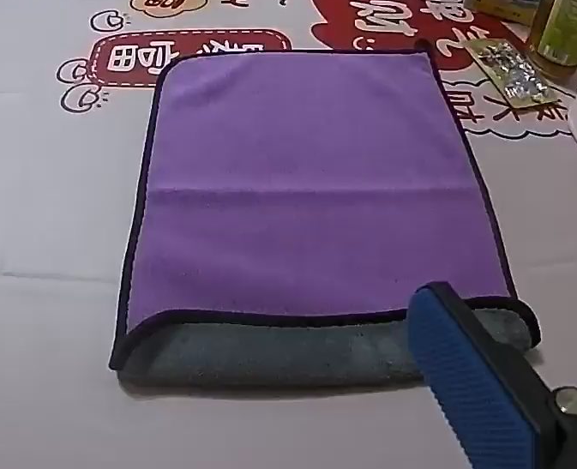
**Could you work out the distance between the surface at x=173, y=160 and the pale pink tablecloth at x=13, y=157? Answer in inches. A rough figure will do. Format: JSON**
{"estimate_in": 6}

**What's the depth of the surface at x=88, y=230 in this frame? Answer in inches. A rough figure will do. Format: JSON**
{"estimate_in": 15}

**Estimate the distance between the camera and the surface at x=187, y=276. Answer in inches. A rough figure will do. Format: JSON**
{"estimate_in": 15}

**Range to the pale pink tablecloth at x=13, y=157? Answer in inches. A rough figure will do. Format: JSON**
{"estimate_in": 17}

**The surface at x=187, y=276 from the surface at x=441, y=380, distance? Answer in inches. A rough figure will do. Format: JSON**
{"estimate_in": 11}

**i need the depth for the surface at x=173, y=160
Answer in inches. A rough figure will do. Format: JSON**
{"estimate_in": 17}

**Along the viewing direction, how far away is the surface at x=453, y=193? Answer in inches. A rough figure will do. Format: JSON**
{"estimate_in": 17}

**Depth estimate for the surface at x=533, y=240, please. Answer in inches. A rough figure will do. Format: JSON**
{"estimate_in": 17}

